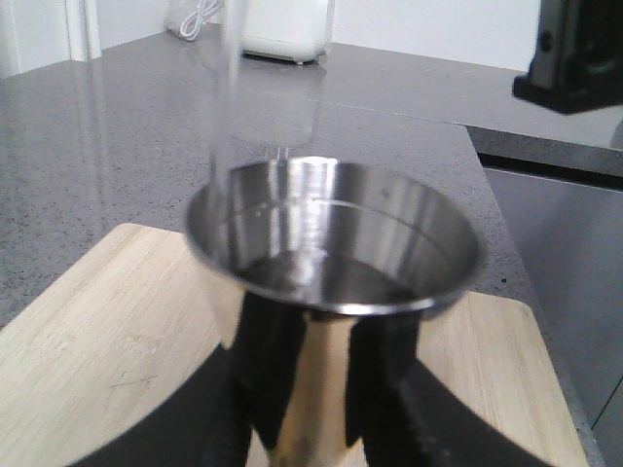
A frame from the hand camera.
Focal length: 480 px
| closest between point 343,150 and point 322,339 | point 322,339 |
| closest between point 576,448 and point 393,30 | point 576,448 |
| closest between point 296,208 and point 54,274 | point 296,208 |
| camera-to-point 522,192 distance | 763 millimetres |
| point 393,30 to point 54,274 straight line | 1085 millimetres |
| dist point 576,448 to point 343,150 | 406 millimetres |
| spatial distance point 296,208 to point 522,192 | 744 millimetres |
